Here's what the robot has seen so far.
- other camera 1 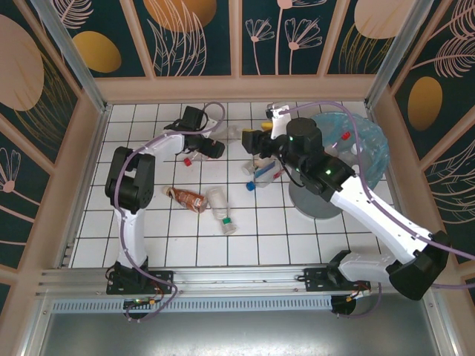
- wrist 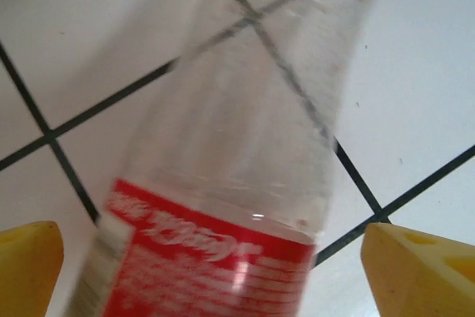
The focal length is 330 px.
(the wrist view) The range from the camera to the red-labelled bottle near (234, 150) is 13.7cm.
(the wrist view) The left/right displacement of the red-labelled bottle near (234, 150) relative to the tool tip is 1.0cm right.
